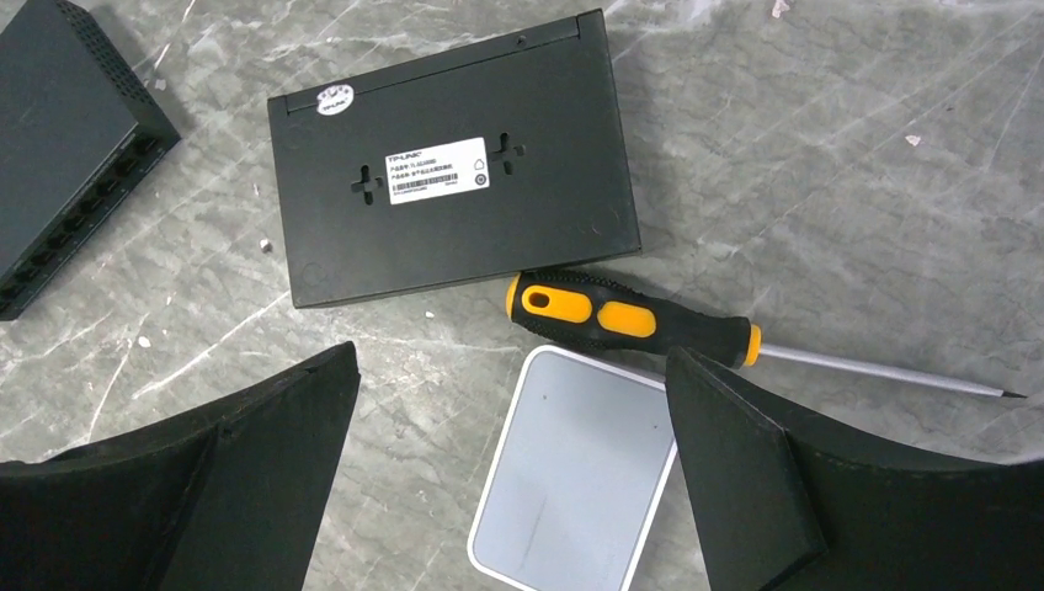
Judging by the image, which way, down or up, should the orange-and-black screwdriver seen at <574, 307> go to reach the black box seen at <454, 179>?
up
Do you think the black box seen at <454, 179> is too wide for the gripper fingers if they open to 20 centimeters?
nope
